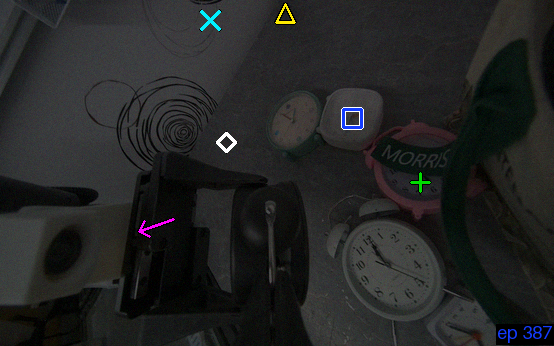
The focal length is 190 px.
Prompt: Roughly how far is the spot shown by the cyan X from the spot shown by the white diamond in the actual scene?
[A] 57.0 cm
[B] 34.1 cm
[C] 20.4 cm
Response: [B]

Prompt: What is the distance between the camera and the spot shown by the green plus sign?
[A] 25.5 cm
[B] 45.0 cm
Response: [A]

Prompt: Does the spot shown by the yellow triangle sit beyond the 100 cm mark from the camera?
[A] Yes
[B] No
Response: [B]

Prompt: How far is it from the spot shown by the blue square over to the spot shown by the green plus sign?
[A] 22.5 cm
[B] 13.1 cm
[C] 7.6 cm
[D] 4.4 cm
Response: [B]

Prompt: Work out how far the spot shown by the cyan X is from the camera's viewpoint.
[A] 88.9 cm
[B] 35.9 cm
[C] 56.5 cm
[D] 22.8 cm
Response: [C]

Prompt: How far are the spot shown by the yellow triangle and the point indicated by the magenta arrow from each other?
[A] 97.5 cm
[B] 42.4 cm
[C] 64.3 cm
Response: [C]

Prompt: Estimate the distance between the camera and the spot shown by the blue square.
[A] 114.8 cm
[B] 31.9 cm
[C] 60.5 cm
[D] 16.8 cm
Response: [B]

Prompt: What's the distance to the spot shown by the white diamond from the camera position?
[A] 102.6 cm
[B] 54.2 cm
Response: [B]

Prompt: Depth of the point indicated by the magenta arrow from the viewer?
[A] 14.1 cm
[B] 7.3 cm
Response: [A]

